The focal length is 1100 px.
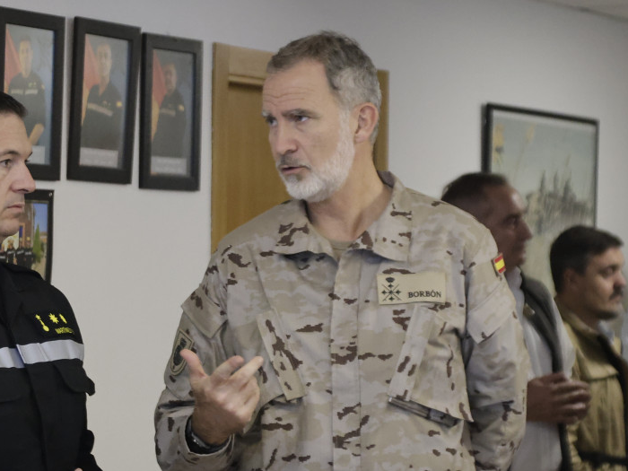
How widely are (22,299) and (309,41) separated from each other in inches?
29.6

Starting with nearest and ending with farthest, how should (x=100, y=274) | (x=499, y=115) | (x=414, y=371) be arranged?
(x=414, y=371) < (x=100, y=274) < (x=499, y=115)

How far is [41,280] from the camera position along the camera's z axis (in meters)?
2.30

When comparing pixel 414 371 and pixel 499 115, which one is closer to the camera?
pixel 414 371

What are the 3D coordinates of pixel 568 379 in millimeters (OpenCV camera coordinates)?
(697, 394, 3026)

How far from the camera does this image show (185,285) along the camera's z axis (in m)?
4.21

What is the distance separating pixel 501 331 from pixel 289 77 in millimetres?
633

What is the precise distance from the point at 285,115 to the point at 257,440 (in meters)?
0.63

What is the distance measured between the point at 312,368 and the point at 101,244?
197 centimetres

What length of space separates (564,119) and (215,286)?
167 inches

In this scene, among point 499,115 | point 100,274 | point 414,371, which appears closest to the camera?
point 414,371

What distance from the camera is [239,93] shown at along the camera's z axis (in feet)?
14.6

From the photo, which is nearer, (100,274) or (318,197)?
(318,197)

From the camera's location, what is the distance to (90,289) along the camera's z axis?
3841 millimetres

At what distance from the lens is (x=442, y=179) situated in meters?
5.40

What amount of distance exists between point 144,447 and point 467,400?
2199mm

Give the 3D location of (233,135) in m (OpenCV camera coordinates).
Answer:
(-0.32, -0.40, 4.43)

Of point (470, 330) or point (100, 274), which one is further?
point (100, 274)

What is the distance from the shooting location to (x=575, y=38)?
6114 millimetres

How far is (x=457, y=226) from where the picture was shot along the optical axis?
2158 mm

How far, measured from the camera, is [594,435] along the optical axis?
132 inches

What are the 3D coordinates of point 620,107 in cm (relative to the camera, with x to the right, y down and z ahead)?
(180, -75, 648)

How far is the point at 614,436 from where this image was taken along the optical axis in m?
3.41
